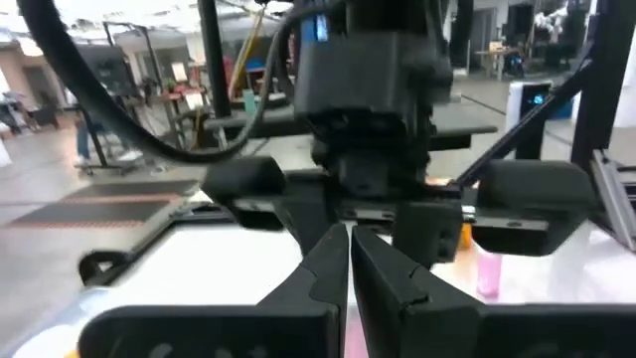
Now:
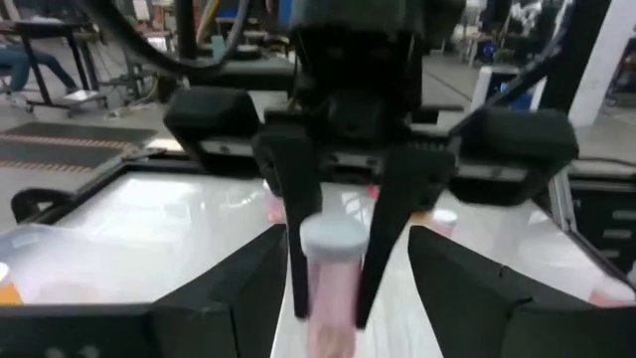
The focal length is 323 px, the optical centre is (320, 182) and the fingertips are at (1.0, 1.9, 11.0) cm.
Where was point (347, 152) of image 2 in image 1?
[363, 207]
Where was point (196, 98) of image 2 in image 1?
[225, 170]
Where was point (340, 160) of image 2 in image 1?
[357, 214]
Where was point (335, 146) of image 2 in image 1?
[351, 202]
